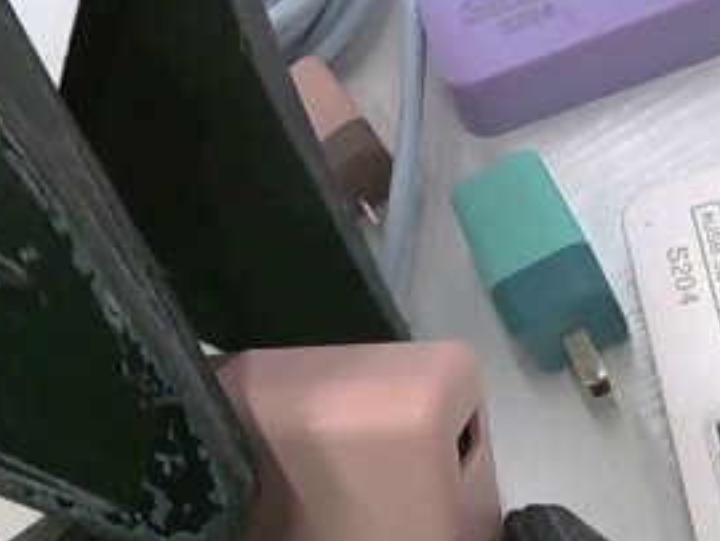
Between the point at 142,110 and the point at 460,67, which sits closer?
the point at 142,110

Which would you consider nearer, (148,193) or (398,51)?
(148,193)

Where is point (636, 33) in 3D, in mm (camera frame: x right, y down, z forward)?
(73, -62, 285)

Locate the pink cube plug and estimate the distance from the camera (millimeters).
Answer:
[334, 507], 120 millimeters

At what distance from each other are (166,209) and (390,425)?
7.8 cm

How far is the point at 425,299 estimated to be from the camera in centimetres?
30.9

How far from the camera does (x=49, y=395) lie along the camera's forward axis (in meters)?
0.108

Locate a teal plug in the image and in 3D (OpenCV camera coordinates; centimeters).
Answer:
(534,267), at (4.2, 0.0, 25.6)

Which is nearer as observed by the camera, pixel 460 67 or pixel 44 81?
pixel 44 81

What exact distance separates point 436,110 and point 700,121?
3.05 inches

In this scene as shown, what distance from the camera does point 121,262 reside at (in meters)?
0.106

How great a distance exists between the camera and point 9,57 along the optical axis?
0.352ft

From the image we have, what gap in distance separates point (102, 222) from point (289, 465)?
0.035 metres

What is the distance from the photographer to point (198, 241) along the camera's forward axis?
179 mm

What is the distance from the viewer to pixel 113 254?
10.6cm

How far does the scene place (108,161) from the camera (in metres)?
0.182

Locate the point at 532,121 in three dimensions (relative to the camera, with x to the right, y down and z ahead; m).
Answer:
(0.050, -0.043, 0.314)

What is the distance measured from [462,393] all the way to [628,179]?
189mm

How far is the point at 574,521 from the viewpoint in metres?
0.127
